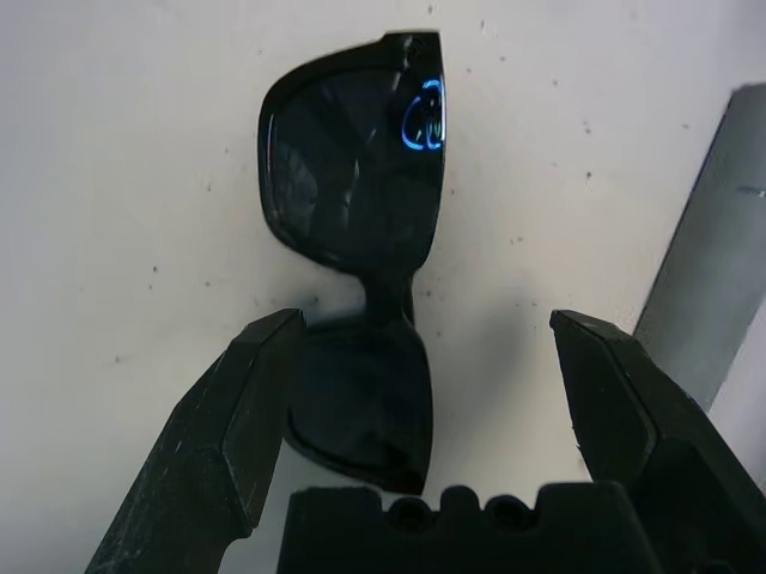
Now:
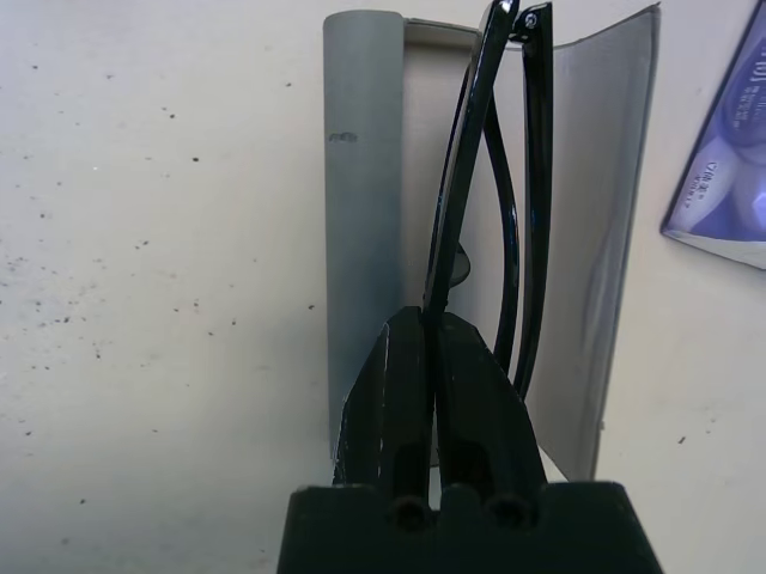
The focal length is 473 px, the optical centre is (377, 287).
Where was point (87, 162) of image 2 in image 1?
[533, 161]
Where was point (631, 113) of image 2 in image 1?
out of view
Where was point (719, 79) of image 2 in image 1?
out of view
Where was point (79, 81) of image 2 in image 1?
[559, 91]
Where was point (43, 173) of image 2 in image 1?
[497, 163]
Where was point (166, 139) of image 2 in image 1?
[598, 157]
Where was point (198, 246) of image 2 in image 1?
[578, 255]
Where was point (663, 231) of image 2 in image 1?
out of view
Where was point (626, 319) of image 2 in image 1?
out of view
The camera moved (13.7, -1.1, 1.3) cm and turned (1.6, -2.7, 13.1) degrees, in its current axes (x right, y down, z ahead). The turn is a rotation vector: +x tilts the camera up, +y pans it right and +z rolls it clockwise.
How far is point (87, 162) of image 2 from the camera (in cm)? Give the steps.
In image 1: (533, 161)
Lens distortion: small
Without the rotation = (533, 161) rotated by (-1.6, 2.7, -13.1) degrees = (525, 138)
Shift in x = 525 − 87 = 438 px
Pixels from centre = 525 − 377 = 148 px
Depth = (focal length × move right − pixels from centre × move ahead) / shift = (473 × 13.7 − 148 × 1.3) / 438 = (6480.1 − 192.4) / 438 = 6287.7 / 438 = 14.4 cm
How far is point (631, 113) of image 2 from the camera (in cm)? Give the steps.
In image 1: out of view, so can't triangulate
Depth ≈ 12.8 cm
